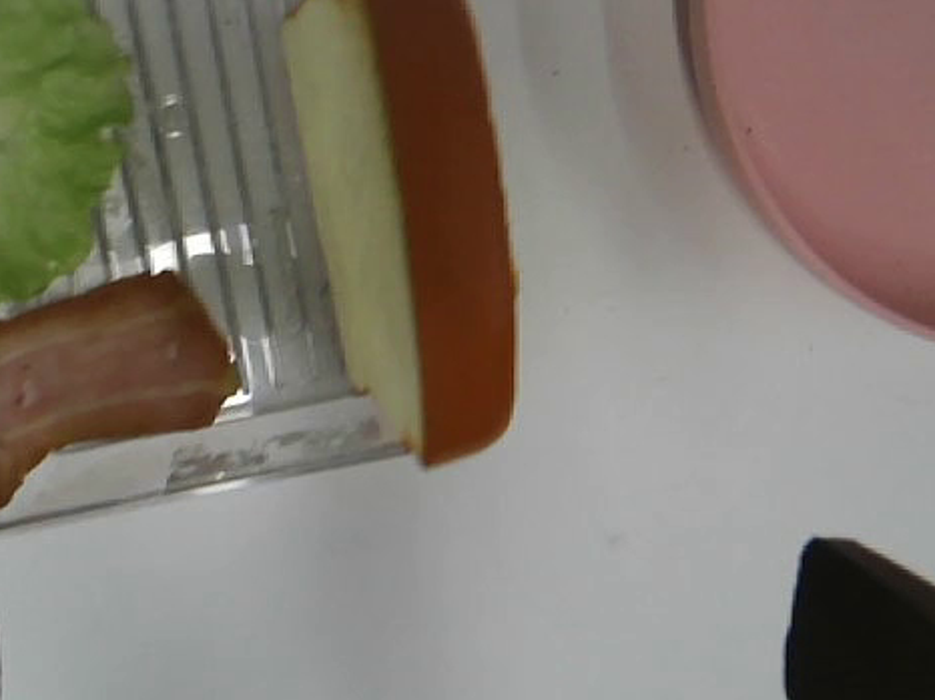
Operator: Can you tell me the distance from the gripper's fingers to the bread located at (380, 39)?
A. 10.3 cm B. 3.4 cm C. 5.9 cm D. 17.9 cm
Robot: A
